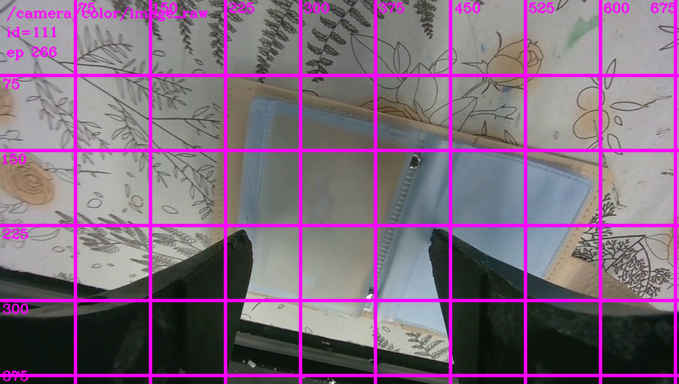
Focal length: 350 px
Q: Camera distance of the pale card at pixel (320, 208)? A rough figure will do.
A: 15 cm
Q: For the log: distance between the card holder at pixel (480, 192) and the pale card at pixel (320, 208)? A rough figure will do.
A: 7 cm
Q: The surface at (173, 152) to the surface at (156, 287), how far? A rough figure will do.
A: 9 cm
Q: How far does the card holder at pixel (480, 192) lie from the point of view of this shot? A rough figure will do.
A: 14 cm
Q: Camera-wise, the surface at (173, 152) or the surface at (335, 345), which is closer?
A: the surface at (173, 152)
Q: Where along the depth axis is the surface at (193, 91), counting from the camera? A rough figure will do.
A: 14 cm
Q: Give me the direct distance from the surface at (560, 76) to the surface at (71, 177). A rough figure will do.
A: 22 cm
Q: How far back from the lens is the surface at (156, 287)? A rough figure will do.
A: 8 cm
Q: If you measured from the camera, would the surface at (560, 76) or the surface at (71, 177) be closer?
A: the surface at (560, 76)
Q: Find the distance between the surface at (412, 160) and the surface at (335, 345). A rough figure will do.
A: 12 cm
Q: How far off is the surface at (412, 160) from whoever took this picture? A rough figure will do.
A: 14 cm
